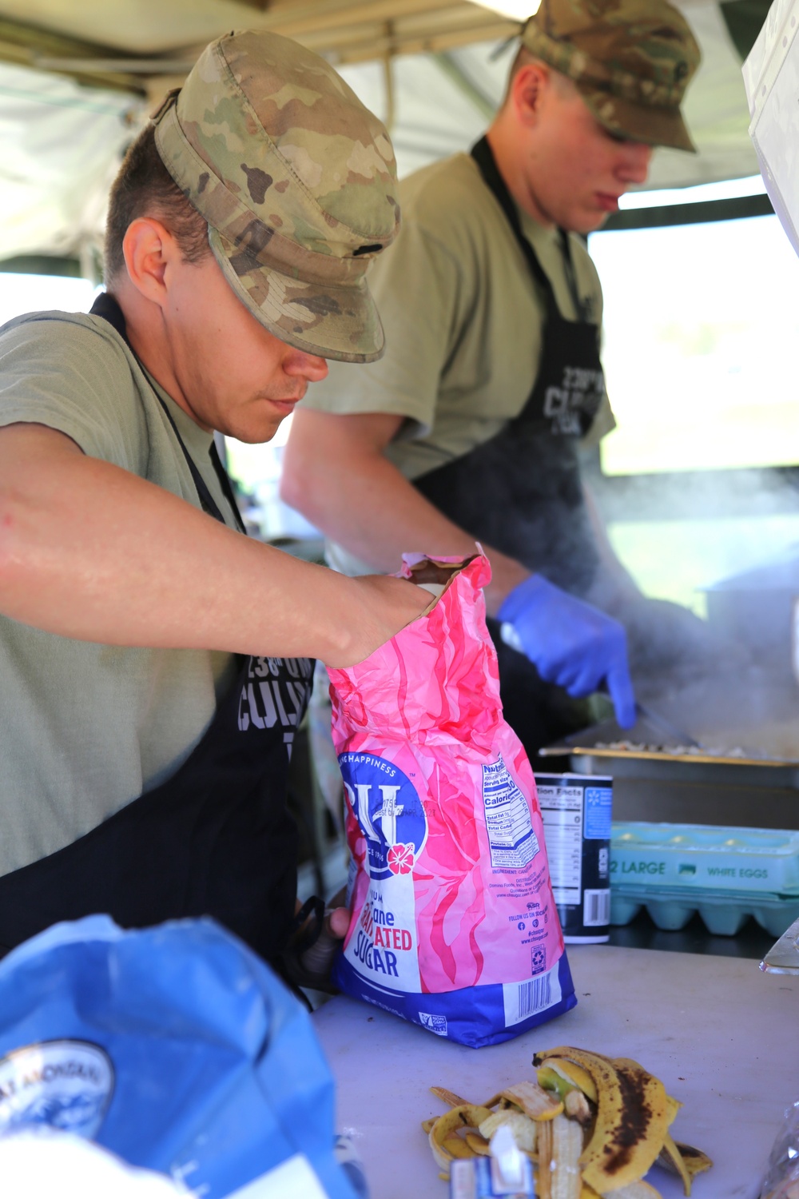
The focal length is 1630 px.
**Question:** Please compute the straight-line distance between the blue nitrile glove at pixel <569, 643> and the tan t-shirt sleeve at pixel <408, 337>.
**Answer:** 0.38m

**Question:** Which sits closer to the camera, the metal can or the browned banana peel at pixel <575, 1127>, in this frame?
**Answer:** the browned banana peel

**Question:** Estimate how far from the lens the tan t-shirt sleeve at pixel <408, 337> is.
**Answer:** 1.79m

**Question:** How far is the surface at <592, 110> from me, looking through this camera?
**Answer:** 1.88m

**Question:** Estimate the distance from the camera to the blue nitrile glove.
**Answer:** 1.71m

